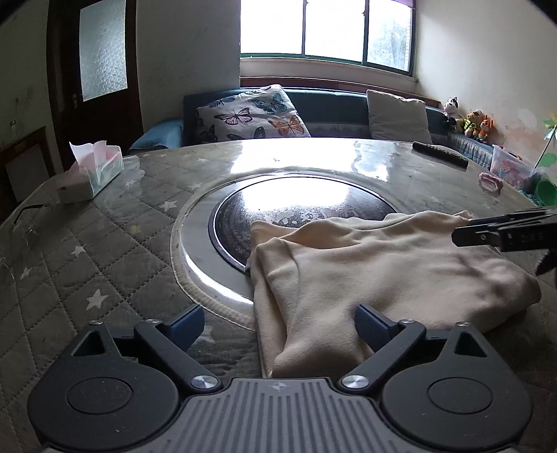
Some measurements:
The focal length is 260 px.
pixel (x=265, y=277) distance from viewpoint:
0.20 metres
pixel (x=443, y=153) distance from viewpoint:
0.55 metres
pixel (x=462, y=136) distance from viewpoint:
1.72 metres
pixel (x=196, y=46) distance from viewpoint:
1.37 metres
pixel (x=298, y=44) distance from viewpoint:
2.04 metres
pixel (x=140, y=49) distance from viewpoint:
1.26 metres
